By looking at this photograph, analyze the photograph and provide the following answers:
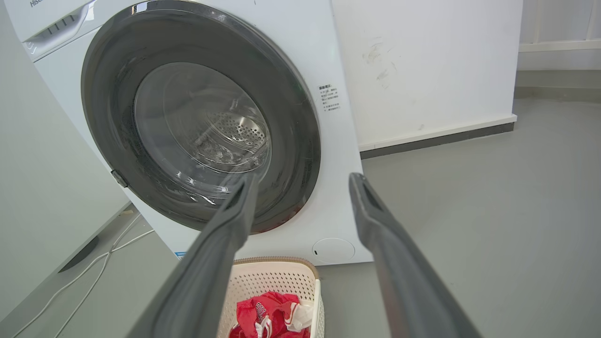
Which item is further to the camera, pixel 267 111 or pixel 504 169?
pixel 504 169

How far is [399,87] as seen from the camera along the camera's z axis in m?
0.938

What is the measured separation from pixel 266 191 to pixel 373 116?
0.700 m

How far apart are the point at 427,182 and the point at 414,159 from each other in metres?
0.168

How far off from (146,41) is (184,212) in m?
0.382

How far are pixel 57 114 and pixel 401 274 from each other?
1.539 m

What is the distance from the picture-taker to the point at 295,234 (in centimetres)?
61.5

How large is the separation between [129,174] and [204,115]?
8.99 inches

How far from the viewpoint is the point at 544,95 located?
111.0cm

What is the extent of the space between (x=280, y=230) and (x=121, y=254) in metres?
0.934

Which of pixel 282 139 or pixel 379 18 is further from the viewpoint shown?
pixel 379 18

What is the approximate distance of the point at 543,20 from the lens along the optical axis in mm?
1093

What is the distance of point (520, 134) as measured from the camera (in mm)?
930

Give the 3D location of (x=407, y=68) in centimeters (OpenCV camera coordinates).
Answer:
(43.0, -39.0, 89.8)

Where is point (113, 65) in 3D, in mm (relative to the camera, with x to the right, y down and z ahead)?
(-324, -182, 400)

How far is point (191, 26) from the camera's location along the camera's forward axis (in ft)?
1.100

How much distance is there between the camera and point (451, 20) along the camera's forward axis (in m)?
0.801

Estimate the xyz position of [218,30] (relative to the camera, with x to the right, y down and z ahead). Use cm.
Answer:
(-11.5, -19.8, 33.1)

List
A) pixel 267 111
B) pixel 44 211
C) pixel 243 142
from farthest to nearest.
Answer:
pixel 44 211, pixel 243 142, pixel 267 111

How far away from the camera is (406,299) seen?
6.1cm

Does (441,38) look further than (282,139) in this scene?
Yes

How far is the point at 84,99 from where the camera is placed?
445 millimetres

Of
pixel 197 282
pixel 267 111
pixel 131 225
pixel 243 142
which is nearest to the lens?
pixel 197 282
